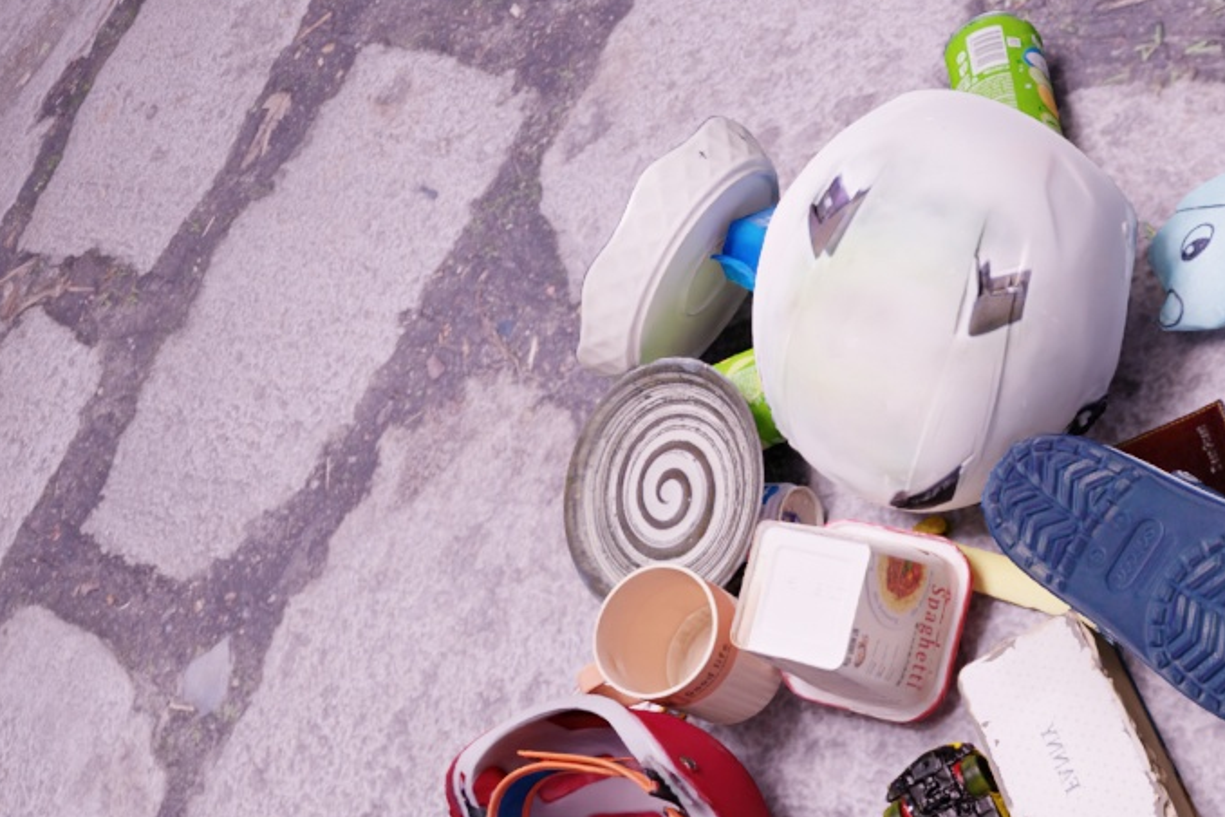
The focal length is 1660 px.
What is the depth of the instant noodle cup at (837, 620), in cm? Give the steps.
Edge pixels: (740, 591), (961, 640)
True size ≈ 13.4 cm
Apparent size = sqrt((961 - 740)^2 + (640 - 591)^2) = 226 px
Depth = focal length * true size / apparent size = 1660 * 13.4 / 226 = 98.4 cm
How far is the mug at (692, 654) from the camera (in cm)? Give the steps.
Edge pixels: (595, 623), (781, 681)
True size ≈ 12.1 cm
Apparent size = sqrt((781 - 595)^2 + (681 - 623)^2) = 195 px
Depth = focal length * true size / apparent size = 1660 * 12.1 / 195 = 103.0 cm
